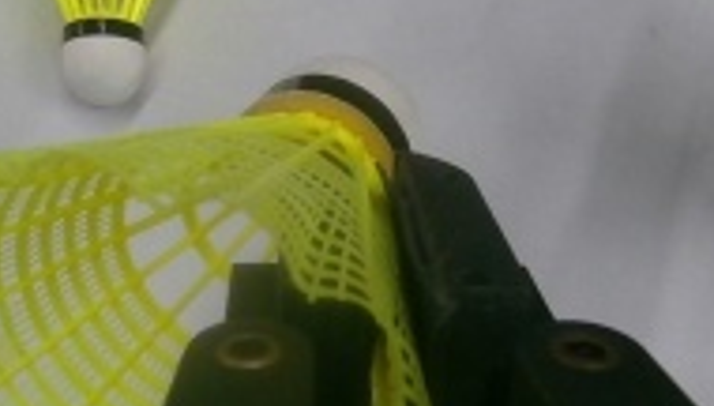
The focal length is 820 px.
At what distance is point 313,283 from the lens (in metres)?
0.087

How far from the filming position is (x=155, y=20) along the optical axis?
0.285 meters

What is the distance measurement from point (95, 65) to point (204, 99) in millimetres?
44

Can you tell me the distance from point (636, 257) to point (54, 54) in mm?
226

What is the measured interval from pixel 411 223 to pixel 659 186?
10.79 inches

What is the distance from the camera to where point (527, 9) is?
0.361 metres

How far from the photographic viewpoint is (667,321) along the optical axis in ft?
1.024

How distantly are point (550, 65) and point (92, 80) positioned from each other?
0.195m

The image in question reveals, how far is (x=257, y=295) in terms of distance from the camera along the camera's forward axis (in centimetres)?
8.7

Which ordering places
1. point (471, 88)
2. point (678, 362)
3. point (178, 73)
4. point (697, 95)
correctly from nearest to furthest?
point (178, 73) → point (678, 362) → point (471, 88) → point (697, 95)

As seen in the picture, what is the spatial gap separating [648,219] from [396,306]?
0.875ft

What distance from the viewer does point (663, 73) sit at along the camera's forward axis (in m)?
0.375

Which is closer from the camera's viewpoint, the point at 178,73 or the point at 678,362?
the point at 178,73

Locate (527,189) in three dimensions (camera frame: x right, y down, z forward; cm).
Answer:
(6.4, -0.5, 31.5)

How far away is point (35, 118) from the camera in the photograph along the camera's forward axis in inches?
9.87

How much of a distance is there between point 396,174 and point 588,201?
230mm

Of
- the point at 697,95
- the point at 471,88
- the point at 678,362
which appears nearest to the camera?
the point at 678,362

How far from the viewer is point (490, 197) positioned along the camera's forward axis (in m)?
0.306

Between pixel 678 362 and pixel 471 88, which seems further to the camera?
pixel 471 88

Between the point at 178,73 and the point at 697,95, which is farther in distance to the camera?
the point at 697,95

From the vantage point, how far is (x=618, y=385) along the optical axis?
0.068 meters

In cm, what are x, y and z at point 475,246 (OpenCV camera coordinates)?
(1.2, 0.4, 8.7)

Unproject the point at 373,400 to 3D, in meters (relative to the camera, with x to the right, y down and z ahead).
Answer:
(0.001, 0.020, 0.082)
